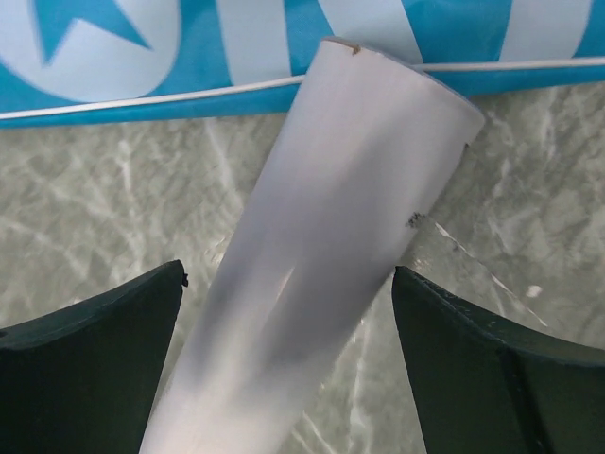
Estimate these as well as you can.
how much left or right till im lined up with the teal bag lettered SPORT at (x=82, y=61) Left by 0.092 meters
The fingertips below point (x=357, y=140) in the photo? Yes
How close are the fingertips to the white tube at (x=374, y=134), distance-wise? About 0.066 meters
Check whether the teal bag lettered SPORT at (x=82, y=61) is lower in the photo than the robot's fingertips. No
